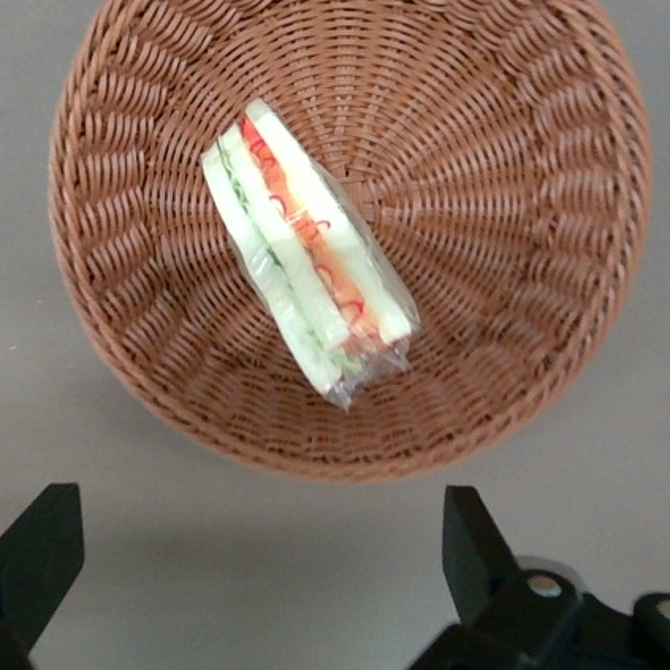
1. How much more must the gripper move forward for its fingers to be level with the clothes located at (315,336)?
No clothes visible
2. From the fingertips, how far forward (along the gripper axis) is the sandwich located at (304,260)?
About 11.0cm
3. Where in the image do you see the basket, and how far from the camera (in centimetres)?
(548,86), 30.5cm
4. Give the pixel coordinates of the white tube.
Not in the image
